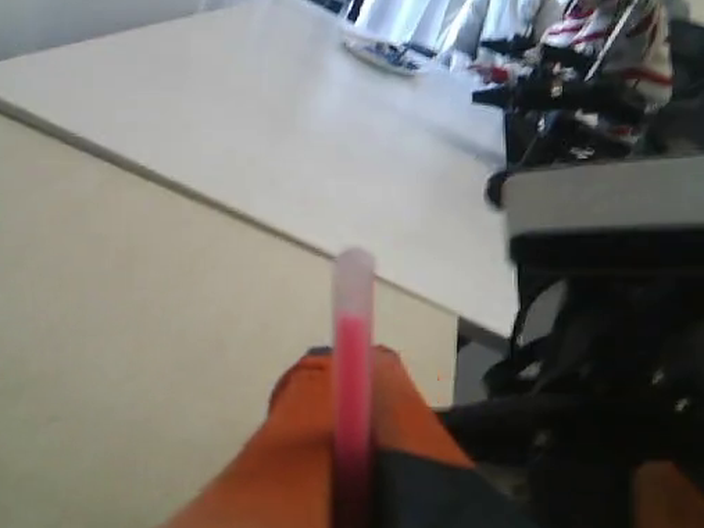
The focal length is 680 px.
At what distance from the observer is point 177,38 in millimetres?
1254

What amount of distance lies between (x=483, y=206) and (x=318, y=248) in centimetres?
46.0

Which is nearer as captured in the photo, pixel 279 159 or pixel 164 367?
pixel 164 367

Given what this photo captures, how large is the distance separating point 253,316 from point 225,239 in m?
0.125

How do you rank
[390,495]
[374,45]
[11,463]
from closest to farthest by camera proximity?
[390,495], [11,463], [374,45]

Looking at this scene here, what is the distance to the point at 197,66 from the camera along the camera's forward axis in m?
1.161

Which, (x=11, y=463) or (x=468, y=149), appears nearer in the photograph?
(x=11, y=463)

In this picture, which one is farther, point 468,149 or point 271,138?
point 468,149

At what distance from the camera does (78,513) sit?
0.405 m

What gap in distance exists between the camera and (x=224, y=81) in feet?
3.791

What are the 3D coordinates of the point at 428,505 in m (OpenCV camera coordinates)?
(0.008, 0.025, 0.074)

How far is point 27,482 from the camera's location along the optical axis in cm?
40.7

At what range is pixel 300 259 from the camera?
2.474ft

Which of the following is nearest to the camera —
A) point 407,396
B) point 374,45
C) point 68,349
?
point 407,396

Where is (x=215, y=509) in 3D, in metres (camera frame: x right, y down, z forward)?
(-0.014, 0.025, 0.072)

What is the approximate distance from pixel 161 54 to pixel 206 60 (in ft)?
0.320

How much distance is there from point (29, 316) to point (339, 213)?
1.477 ft

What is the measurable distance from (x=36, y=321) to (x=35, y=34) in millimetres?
682

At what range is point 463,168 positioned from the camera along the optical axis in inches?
50.72

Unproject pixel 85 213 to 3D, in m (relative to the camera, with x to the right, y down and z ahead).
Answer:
(-0.257, -0.049, 0.658)

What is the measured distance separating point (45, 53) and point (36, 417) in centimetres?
67.4

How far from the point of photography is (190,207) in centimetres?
75.0

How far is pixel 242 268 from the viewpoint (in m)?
0.690
